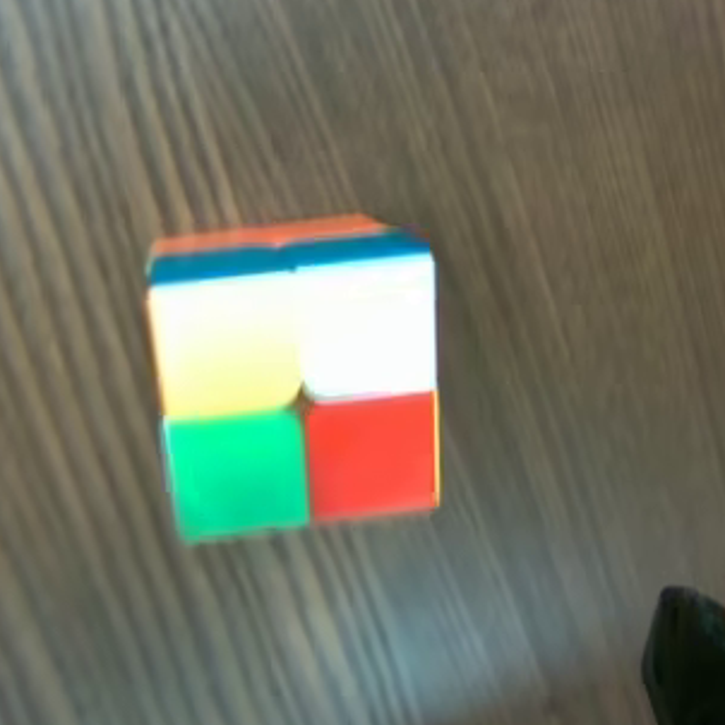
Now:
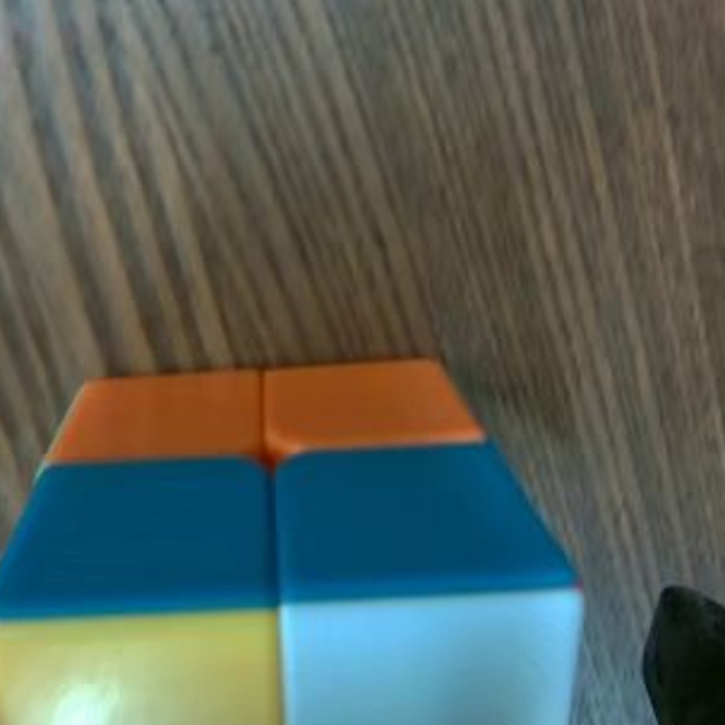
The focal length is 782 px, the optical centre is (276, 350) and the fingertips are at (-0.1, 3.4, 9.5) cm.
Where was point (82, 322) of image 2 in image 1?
[151, 202]
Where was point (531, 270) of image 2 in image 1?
[412, 158]
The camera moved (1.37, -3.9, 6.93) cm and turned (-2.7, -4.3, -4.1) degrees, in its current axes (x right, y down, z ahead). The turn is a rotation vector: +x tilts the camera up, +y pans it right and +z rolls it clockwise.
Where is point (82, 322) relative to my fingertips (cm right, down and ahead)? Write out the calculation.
In image 1: (151, 202)
Lens distortion: small
Corrected for the turn = (151, 202) rotated by (2.7, 4.3, 4.1) degrees = (222, 158)
Parallax in y = 158 - 322 = -164 px
Pixels from centre = 158 - 350 = -192 px
Depth = (focal length * move down - pixels from centre * move ahead) / parallax = (782 * (-3.9) - (-192) * 6.93) / (-164) = (-3049.8 - (-1330.56)) / (-164) = -1719.24 / (-164) = 10.5 cm
Right of the camera = (x - centre x) * depth / focal length = (82 - 276) * 10.5 / 782 = -2.6 cm
Down from the camera = (y - centre y) * depth / focal length = (322 - 350) * 10.5 / 782 = -0.4 cm
Offset = (right, down, depth) - fingertips = (-2.6, -0.4, 10.5) - (-0.1, 3.4, 9.5) = (-2.5, -3.8, 1.0) cm
If I closed now, would that point be between the fingertips? no
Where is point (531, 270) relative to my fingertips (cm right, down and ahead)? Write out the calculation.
In image 1: (412, 158)
Lens distortion: small
Corrected for the turn = (412, 158) rotated by (2.7, 4.3, 4.1) degrees = (491, 128)
Parallax in y = 128 - 270 = -142 px
Pixels from centre = 128 - 350 = -222 px
Depth = (focal length * move down - pixels from centre * move ahead) / parallax = (782 * (-3.9) - (-222) * 6.93) / (-142) = (-3049.8 - (-1538.46)) / (-142) = -1511.34 / (-142) = 10.6 cm
Right of the camera = (x - centre x) * depth / focal length = (531 - 276) * 10.6 / 782 = 3.5 cm
Down from the camera = (y - centre y) * depth / focal length = (270 - 350) * 10.6 / 782 = -1.1 cm
Offset = (right, down, depth) - fingertips = (3.5, -1.1, 10.6) - (-0.1, 3.4, 9.5) = (3.6, -4.5, 1.1) cm
If I closed now, would that point be between the fingertips? no
